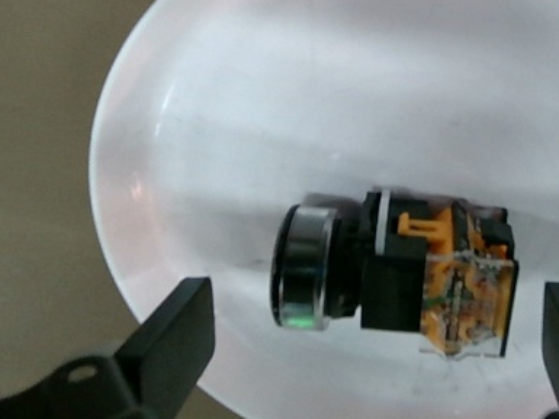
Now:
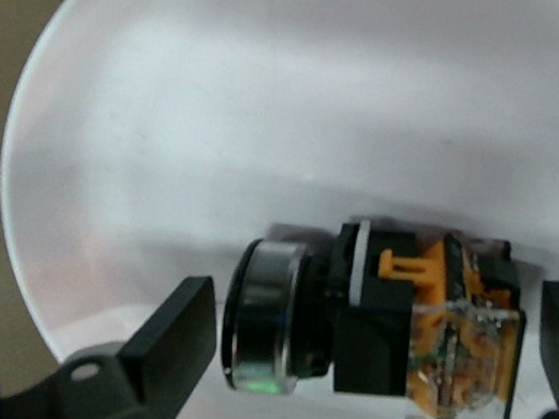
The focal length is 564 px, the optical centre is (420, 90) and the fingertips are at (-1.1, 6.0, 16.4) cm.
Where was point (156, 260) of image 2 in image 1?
[207, 222]
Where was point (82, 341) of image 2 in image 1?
[146, 288]
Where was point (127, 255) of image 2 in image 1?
[183, 219]
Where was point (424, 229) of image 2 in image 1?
[435, 198]
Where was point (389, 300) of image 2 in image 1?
[407, 251]
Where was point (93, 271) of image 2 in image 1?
[156, 231]
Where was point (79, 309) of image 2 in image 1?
[144, 262]
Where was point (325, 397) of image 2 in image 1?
[354, 334]
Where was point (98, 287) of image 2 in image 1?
[159, 245]
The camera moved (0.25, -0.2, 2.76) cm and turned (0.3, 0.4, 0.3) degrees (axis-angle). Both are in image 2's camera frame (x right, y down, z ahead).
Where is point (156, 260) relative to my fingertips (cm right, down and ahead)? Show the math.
In image 1: (207, 222)
Lens distortion: small
With the camera's turn undone = (207, 222) rotated by (-0.3, -0.4, -0.3) degrees = (203, 227)
Shift in x = 203 - 156 = 47 px
Pixels from centre = 203 - 420 = -217 px
Depth = (focal length * move right - pixels from centre * move ahead) / shift = (564 * 0.25 - (-217) * 2.76) / 47 = (141 - (-598.92)) / 47 = 739.92 / 47 = 15.7 cm
Right of the camera = (x - centre x) * depth / focal length = (156 - 420) * 15.7 / 564 = -7.3 cm
Down from the camera = (y - centre y) * depth / focal length = (260 - 90) * 15.7 / 564 = 4.7 cm
Offset = (right, down, depth) - fingertips = (-7.3, 4.7, 15.7) - (-1.1, 6.0, 16.4) = (-6.2, -1.3, -0.7) cm
Between the fingers? no
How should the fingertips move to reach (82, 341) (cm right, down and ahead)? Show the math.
In image 1: (146, 288)
Lens distortion: small
With the camera's turn undone = (146, 288) rotated by (-0.3, -0.4, -0.3) degrees = (142, 293)
Shift in x = 142 - 82 = 60 px
Pixels from centre = 142 - 420 = -278 px
Depth = (focal length * move right - pixels from centre * move ahead) / shift = (564 * 0.25 - (-278) * 2.76) / 60 = (141 - (-767.28)) / 60 = 908.28 / 60 = 15.1 cm
Right of the camera ~ -9.2 cm
Down from the camera ~ 6.8 cm
Offset = (right, down, depth) - fingertips = (-9.2, 6.8, 15.1) - (-1.1, 6.0, 16.4) = (-8.1, 0.8, -1.3) cm
Between the fingers? no
